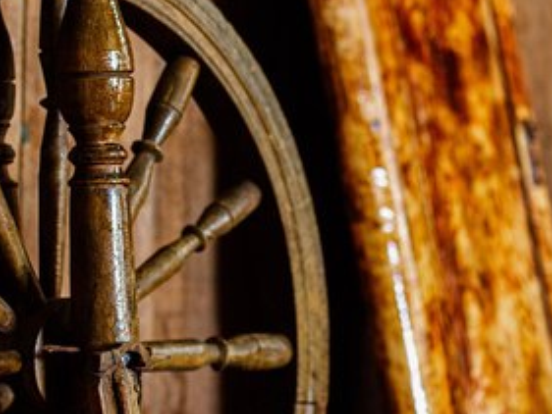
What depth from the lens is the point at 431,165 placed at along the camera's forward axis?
1.86 metres

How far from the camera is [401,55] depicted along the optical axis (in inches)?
72.6

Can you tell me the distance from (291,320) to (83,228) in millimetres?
358

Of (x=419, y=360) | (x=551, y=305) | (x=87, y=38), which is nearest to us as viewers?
(x=87, y=38)

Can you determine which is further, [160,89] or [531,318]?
[531,318]

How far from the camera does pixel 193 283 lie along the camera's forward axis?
185 centimetres

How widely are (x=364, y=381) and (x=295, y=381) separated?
0.65m

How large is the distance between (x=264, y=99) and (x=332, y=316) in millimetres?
697

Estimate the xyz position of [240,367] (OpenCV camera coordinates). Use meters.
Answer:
(-0.03, 0.16, 1.36)

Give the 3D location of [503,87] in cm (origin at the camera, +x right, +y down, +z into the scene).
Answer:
(35, -18, 209)

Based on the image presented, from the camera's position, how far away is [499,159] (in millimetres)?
2039

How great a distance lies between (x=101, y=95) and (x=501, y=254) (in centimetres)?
100

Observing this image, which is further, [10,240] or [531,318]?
[531,318]

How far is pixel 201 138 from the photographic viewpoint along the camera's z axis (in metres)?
1.85

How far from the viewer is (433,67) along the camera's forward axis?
75.4 inches

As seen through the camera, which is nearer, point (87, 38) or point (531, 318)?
point (87, 38)

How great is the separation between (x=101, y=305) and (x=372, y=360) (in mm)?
986

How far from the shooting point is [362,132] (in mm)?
1743

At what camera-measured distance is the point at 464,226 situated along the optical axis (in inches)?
75.3

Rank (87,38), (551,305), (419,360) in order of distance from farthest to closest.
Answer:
(551,305) → (419,360) → (87,38)

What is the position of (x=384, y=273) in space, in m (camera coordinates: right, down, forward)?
(0.14, 0.08, 1.73)

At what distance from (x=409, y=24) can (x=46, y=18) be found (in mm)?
766

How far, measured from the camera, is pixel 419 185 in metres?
1.81
